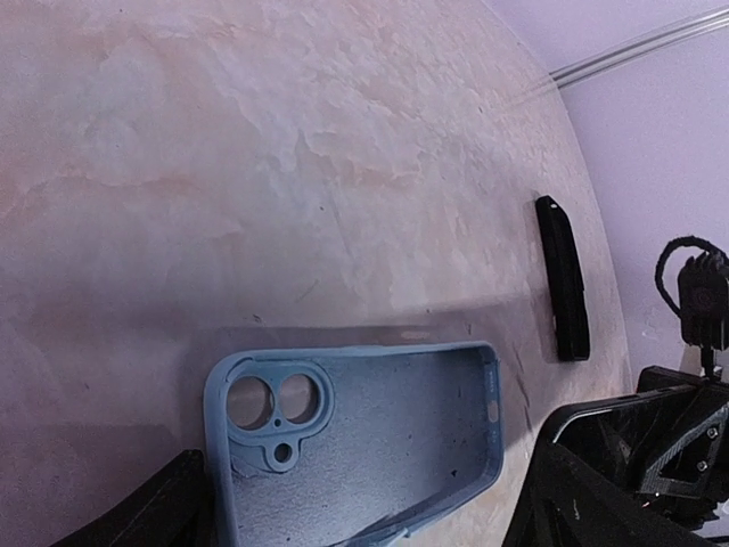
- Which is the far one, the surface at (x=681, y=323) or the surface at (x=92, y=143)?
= surface at (x=681, y=323)
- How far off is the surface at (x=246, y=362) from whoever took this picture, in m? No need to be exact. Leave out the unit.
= 0.11
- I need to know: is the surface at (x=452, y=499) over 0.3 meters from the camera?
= no
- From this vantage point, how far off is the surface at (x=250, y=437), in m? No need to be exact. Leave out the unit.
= 0.11
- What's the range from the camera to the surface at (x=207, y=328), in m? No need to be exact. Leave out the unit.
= 0.11
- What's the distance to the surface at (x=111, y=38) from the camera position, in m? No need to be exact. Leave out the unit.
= 0.10
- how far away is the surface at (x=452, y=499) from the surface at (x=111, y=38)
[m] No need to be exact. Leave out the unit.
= 0.23
